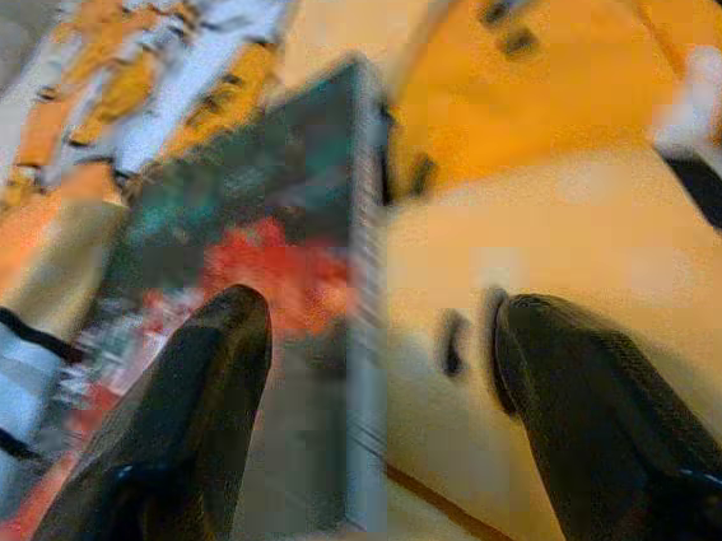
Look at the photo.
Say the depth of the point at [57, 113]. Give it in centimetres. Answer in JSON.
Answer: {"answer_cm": 52.2}
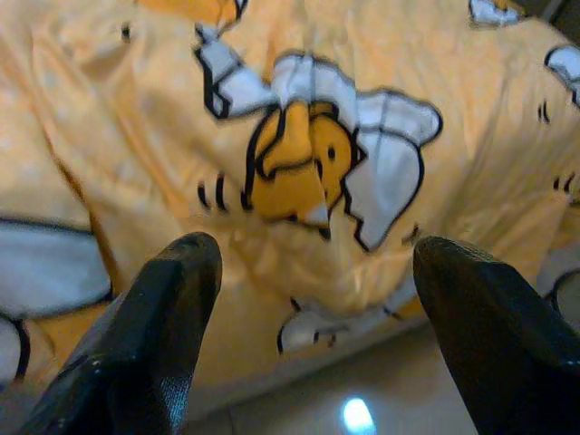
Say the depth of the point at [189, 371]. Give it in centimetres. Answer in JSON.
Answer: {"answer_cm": 8.1}
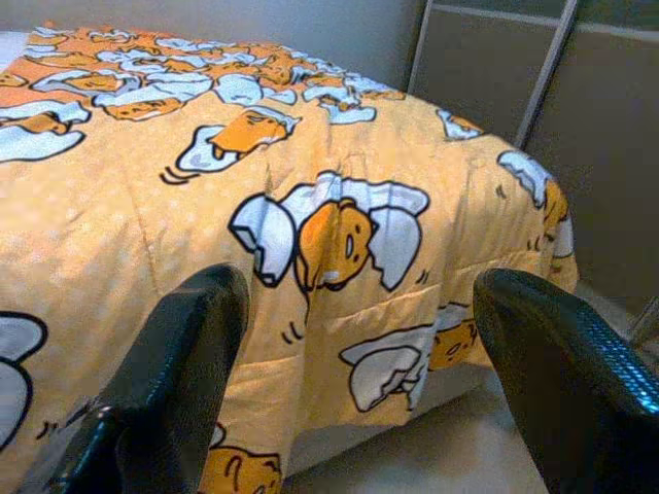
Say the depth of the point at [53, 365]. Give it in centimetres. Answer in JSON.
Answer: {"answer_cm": 37.2}
